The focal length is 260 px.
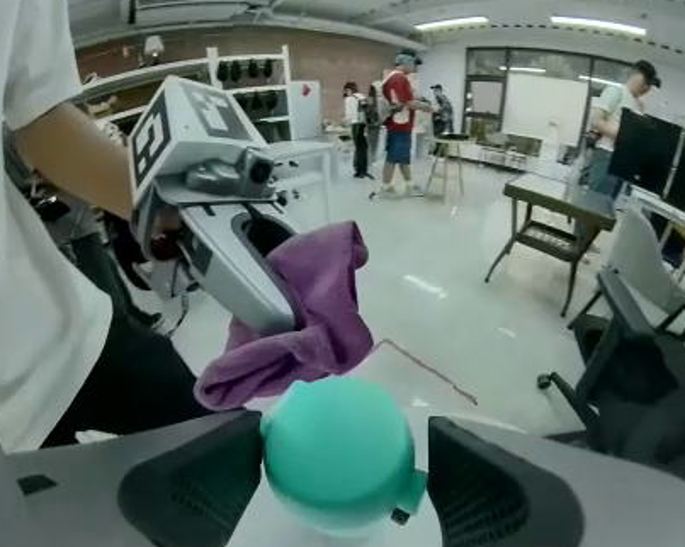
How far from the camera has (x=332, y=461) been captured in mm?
72

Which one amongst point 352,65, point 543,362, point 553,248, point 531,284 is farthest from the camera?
point 352,65

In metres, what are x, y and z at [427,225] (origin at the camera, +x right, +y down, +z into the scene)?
(0.828, -0.480, 2.440)

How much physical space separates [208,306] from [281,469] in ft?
5.915

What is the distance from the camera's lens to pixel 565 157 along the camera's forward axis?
4.176 m

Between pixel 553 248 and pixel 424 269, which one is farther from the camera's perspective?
pixel 424 269

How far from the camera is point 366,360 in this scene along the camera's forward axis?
45.79 inches

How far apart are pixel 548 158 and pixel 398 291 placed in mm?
5252

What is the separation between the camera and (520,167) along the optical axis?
178.65 inches

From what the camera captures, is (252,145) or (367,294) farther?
(367,294)

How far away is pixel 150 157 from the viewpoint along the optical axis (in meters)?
0.134

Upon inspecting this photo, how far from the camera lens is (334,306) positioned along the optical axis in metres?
0.141

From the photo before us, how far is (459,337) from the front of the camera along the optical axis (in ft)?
4.045

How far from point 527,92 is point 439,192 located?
12.626ft

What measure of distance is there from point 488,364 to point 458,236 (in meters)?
1.409

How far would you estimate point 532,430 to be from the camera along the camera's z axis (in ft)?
2.497

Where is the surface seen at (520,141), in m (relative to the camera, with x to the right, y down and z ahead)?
(3.821, -2.901, 4.623)
